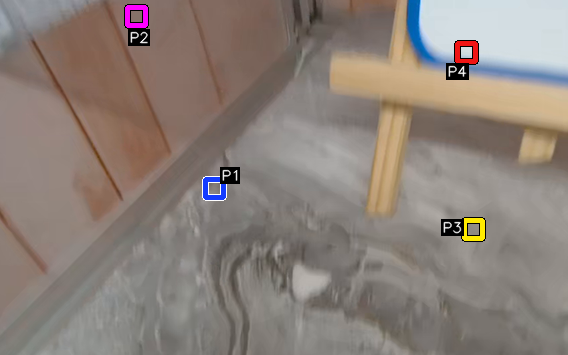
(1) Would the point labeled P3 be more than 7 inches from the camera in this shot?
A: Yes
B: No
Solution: A: Yes
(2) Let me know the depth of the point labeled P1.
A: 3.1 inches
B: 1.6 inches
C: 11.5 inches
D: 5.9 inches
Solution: C: 11.5 inches
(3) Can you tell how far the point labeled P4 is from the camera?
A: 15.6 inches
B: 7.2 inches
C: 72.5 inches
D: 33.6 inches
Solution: B: 7.2 inches
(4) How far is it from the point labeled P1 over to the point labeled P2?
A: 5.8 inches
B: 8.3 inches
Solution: A: 5.8 inches
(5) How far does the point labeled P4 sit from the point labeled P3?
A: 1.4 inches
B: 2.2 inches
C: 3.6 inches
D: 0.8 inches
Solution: C: 3.6 inches
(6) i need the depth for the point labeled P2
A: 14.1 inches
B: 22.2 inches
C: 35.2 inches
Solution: A: 14.1 inches
